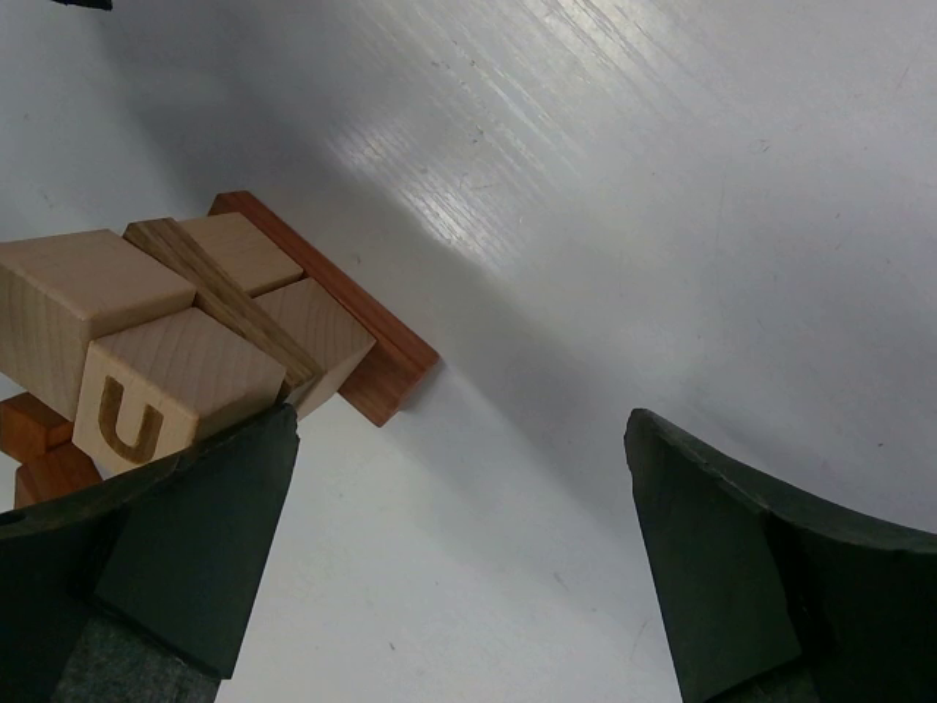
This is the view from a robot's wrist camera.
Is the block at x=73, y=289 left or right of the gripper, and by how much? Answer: Left by 8.1cm
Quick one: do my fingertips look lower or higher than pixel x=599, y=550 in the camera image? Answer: Higher
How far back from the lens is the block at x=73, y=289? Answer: 12.1cm
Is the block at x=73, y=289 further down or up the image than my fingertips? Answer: Up
